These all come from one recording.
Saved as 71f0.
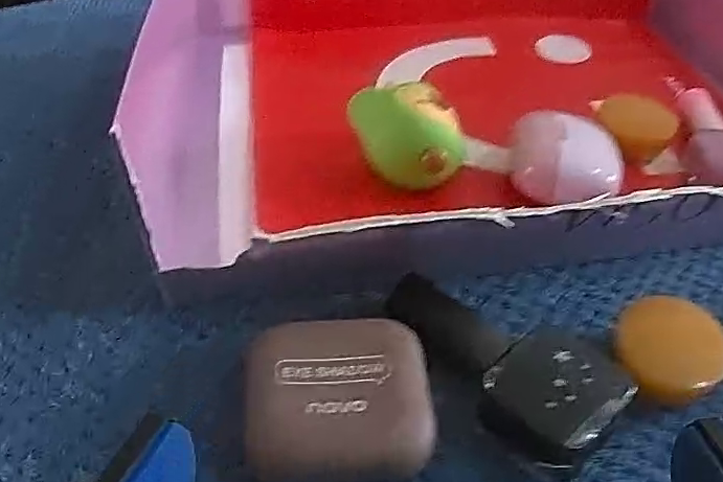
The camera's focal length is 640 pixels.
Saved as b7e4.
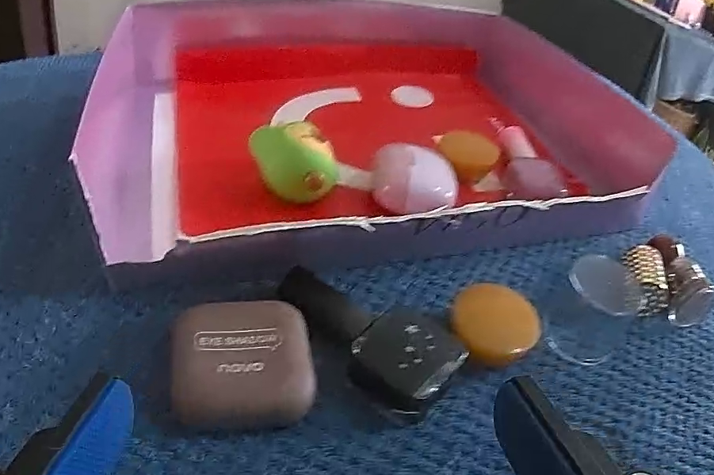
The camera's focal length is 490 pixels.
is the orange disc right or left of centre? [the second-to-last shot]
Right.
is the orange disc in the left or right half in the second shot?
Right.
